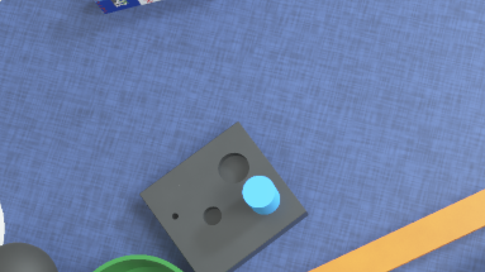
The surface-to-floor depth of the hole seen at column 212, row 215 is 0.4 inches.
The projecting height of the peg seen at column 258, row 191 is 1.2 inches.
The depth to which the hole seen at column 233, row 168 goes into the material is 0.4 inches.
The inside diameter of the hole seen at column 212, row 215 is 0.5 inches.
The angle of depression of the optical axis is 73°.
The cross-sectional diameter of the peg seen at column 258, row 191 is 0.9 inches.
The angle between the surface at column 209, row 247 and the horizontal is 0°.
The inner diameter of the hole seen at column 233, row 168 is 0.9 inches.
